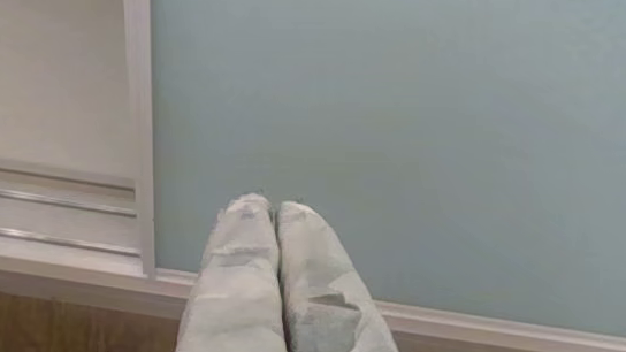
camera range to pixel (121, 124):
29.8 inches
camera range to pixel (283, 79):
17.0 inches
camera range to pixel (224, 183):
20.9 inches
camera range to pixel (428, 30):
15.5 inches
